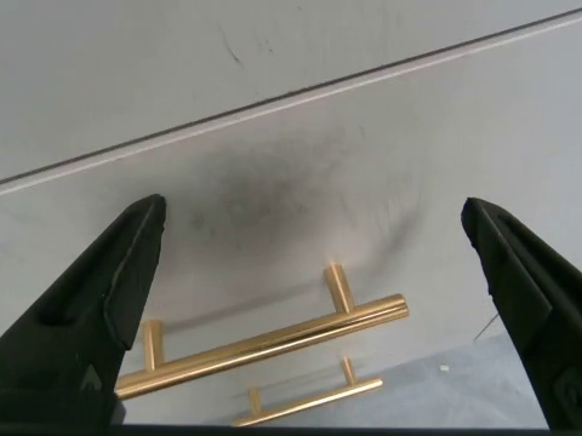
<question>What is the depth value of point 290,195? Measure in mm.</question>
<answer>156 mm</answer>
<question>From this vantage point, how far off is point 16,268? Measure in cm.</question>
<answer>15.0 cm</answer>
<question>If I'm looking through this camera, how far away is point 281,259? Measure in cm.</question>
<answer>18.3 cm</answer>
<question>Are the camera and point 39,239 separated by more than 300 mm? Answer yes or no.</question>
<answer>No</answer>
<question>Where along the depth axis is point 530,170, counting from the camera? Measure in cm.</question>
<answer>18.1 cm</answer>
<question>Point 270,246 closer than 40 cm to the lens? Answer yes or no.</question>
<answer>Yes</answer>
